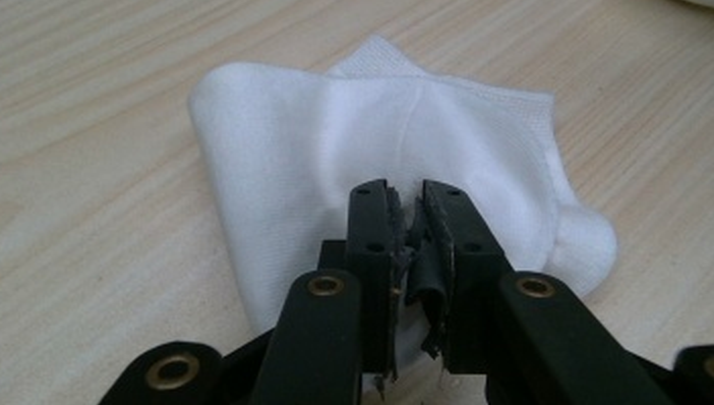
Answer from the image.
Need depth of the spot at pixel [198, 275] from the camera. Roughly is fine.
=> 0.11 m or so.
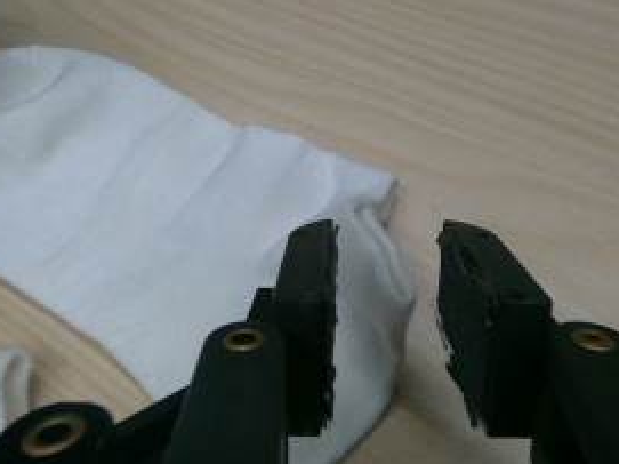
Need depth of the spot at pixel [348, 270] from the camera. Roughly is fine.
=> 0.12 m or so.
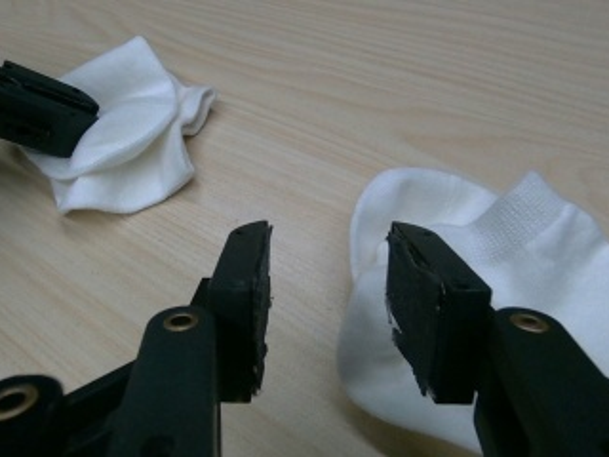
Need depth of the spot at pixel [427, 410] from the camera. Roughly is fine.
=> 0.11 m or so.
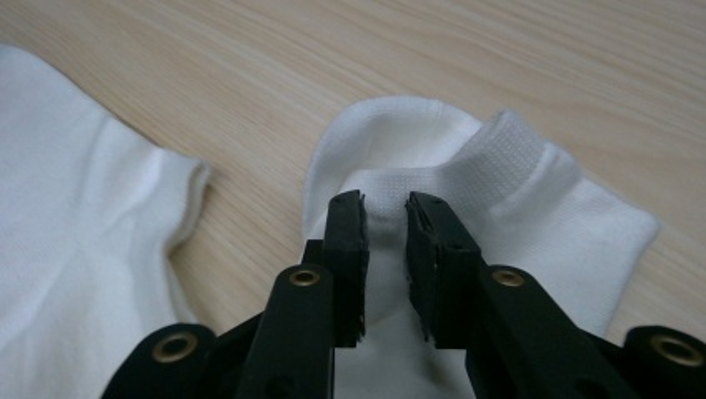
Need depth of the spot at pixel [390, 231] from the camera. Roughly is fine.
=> 0.10 m or so.
